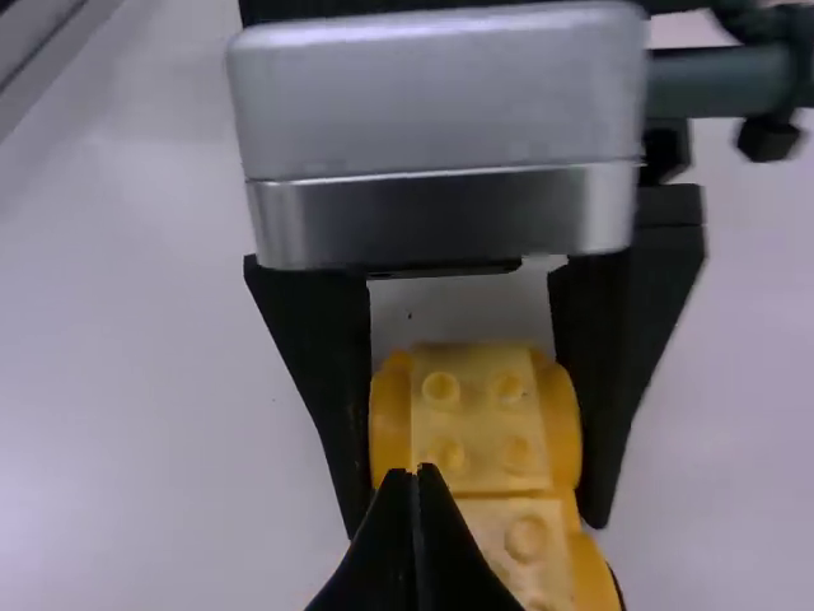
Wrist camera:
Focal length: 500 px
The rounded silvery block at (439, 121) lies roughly 6.7 centimetres from the fingertips.
